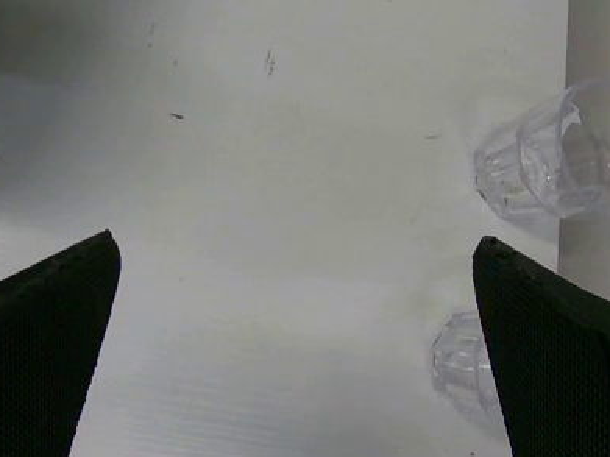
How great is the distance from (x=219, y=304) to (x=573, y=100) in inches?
9.28

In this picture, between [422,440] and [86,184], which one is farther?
[422,440]

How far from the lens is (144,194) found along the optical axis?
0.329 metres

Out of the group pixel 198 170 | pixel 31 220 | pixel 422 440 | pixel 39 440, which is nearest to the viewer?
pixel 39 440

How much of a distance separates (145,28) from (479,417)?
30.7 centimetres

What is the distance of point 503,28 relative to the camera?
16.92 inches

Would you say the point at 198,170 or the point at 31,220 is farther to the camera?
the point at 198,170

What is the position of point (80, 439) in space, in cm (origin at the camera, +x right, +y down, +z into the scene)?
(-10.9, 10.1, 30.8)

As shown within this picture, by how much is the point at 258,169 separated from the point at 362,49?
0.109 m

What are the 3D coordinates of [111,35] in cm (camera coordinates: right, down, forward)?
(-10.6, -10.6, 32.9)

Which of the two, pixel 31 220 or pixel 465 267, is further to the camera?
pixel 465 267

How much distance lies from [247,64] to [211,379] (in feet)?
0.585

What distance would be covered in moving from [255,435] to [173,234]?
4.57 inches

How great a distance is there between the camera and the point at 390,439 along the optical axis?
367 mm

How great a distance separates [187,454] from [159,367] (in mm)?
47

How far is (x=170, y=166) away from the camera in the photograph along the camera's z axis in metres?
0.335

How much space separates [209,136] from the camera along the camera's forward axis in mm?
344

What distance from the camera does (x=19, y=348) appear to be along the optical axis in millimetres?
104

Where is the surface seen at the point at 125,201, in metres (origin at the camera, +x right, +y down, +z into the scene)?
(-0.094, -0.014, 0.324)

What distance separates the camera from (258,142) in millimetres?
354

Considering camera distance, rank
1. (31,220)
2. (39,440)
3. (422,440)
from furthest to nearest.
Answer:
(422,440)
(31,220)
(39,440)

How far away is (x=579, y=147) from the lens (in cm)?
36.9

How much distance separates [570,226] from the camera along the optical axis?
436 millimetres
